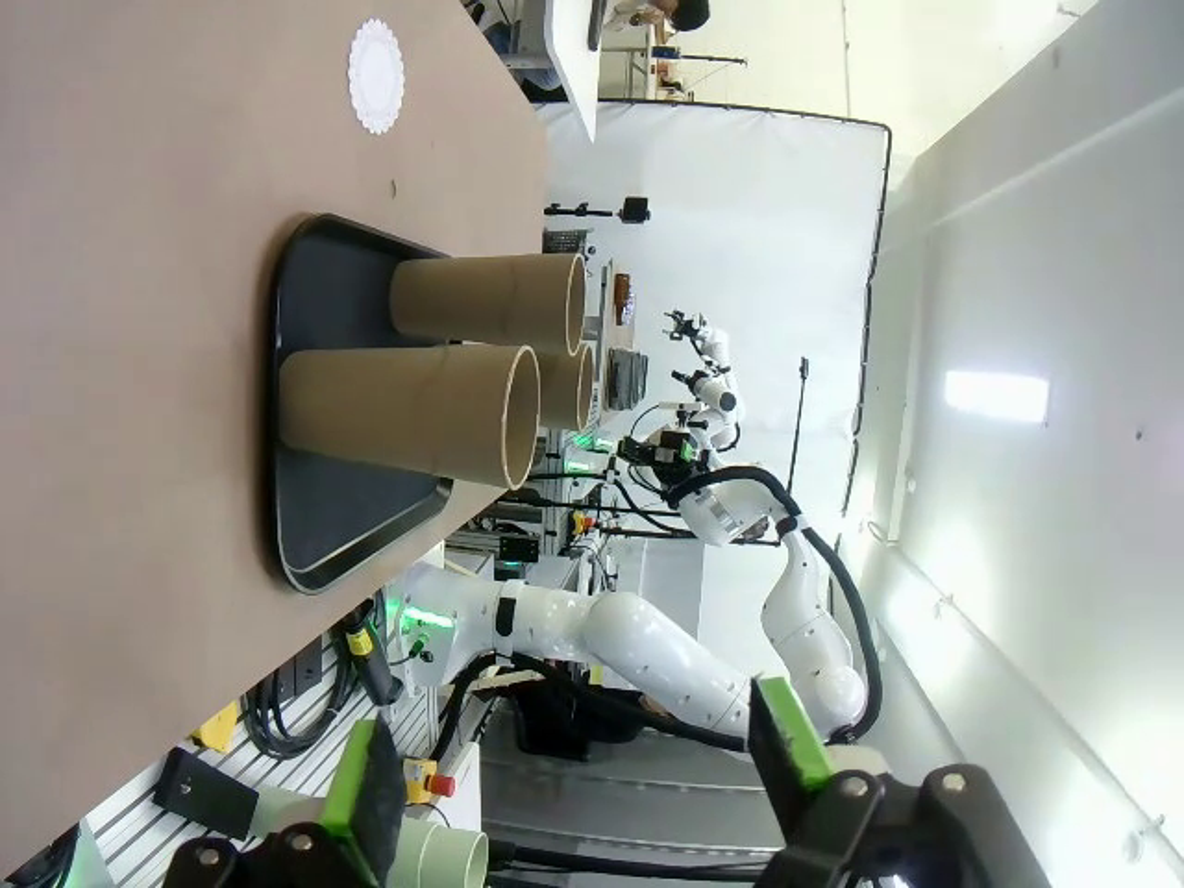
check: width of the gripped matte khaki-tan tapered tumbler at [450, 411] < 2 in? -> No
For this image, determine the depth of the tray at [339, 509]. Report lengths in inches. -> That's 19.5 in.
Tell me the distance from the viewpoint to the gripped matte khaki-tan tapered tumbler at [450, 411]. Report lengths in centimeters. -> Maybe 36.4 cm.
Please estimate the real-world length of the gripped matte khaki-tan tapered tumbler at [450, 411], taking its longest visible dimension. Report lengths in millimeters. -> It's 167 mm long.
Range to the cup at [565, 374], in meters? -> It's 0.604 m away.
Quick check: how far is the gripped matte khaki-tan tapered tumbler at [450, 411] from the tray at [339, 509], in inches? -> Roughly 7.4 in in a straight line.
